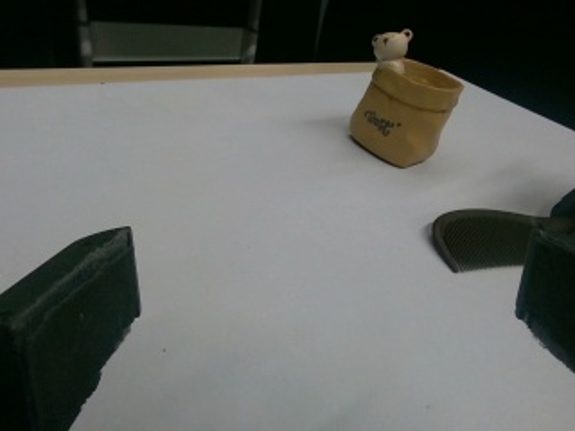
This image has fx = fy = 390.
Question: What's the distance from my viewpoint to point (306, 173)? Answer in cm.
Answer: 31.9 cm

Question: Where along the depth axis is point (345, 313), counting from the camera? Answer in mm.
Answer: 213 mm

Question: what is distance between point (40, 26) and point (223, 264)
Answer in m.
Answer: 1.335 m

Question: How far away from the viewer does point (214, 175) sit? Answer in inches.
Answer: 11.4 in

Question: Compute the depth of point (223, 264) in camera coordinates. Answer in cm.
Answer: 22.2 cm

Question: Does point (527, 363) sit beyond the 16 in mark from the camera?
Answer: No

